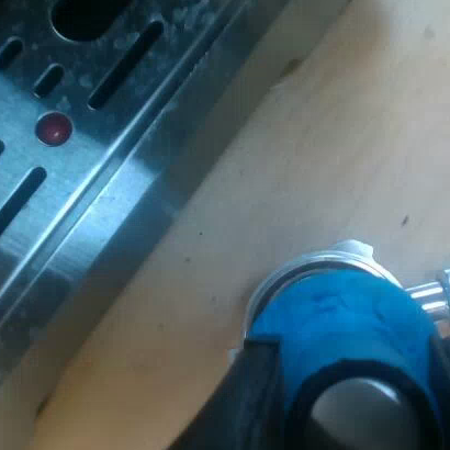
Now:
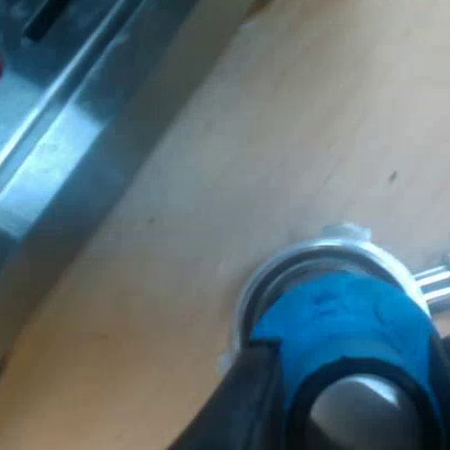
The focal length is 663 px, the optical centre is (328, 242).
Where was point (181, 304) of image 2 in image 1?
[215, 334]
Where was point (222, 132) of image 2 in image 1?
[253, 180]
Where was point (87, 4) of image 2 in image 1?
[142, 76]
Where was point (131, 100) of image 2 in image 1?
[177, 156]
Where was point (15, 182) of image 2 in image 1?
[76, 231]
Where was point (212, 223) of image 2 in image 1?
[243, 261]
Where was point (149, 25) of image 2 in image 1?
[195, 93]
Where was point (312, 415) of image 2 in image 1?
moved
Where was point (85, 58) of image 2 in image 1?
[140, 122]
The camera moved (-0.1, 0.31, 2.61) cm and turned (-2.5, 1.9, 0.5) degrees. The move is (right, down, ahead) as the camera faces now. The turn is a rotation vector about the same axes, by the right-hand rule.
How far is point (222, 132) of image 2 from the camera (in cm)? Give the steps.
Same point in image 1: (253, 180)
Lens distortion: small
With the camera's turn undone = (253, 180) rotated by (2.5, -1.9, -0.5) degrees = (230, 151)
Disparity in y = 151 - 132 = 19 px
Pixels from centre = 151 - 242 = -91 px
Depth = (focal length * move down - pixels from centre * move ahead) / disparity = (663 * 0.31 - (-91) * 2.61) / 19 = (205.53 - (-237.51)) / 19 = 443.04 / 19 = 23.3 cm
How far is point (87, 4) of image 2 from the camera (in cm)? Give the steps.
Same point in image 1: (142, 76)
Lens distortion: small
With the camera's turn undone = (142, 76) rotated by (2.5, -1.9, -0.5) degrees = (114, 45)
Disparity in y = 45 - 4 = 41 px
Pixels from centre = 45 - 242 = -197 px
Depth = (focal length * move down - pixels from centre * move ahead) / disparity = (663 * 0.31 - (-197) * 2.61) / 41 = (205.53 - (-514.17)) / 41 = 719.7 / 41 = 17.6 cm
